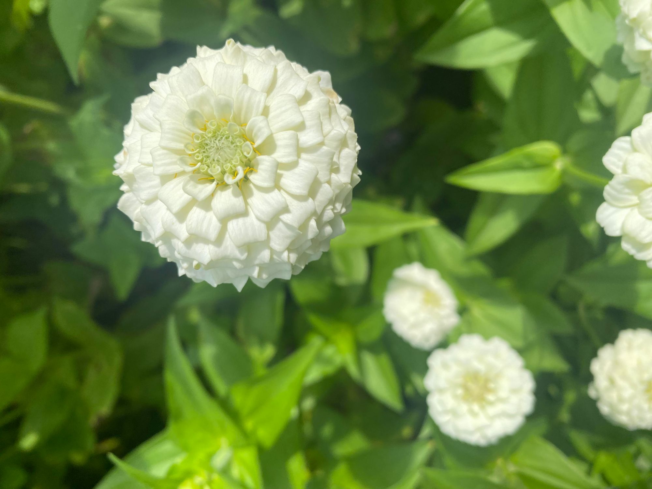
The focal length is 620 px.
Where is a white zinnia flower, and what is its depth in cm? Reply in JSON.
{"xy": [239, 165], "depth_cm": 16.2}
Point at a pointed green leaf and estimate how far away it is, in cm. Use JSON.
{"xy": [193, 403], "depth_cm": 21.9}
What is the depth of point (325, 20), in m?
0.226
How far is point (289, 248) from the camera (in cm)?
15.2
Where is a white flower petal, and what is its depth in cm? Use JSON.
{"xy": [202, 221], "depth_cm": 15.0}
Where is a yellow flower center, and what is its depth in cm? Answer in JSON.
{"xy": [221, 151], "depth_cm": 16.1}
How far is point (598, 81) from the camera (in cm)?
21.5
